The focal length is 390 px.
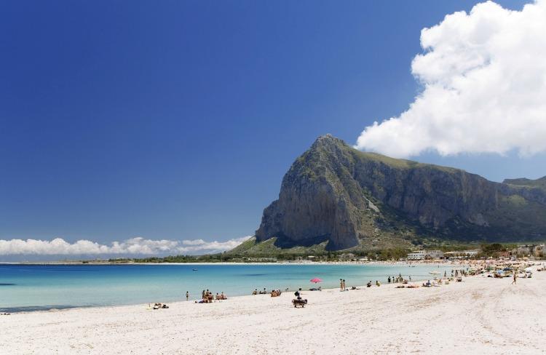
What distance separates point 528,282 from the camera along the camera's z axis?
48375 mm

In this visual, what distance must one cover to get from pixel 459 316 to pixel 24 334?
2361 centimetres

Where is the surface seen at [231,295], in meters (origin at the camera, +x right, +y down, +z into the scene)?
(-4.81, 13.83, 45.66)

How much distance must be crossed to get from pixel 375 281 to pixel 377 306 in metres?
38.8

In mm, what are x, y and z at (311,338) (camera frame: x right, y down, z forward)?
(1706, 7064, 17109)

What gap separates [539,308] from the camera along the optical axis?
24.9 meters

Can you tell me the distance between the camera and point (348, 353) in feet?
45.6

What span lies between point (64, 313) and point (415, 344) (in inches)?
1038

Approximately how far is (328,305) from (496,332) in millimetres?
14703

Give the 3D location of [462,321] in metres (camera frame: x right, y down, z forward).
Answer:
(10.04, 7.61, 20.67)

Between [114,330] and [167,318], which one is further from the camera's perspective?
[167,318]

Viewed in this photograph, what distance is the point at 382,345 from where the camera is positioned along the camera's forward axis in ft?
49.6

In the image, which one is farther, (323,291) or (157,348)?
(323,291)

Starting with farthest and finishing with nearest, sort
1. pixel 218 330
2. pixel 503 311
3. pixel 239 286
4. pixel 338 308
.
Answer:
1. pixel 239 286
2. pixel 338 308
3. pixel 503 311
4. pixel 218 330

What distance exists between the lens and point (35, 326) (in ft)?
75.0

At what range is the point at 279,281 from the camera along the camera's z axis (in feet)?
226

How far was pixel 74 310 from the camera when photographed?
32.8 meters

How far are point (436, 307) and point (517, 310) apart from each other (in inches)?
190

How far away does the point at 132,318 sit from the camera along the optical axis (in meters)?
26.0

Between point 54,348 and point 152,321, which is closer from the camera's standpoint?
point 54,348

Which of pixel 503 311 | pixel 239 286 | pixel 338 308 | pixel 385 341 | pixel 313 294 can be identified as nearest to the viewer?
pixel 385 341

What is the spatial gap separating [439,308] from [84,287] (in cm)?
5619

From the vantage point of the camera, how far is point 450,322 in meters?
20.3
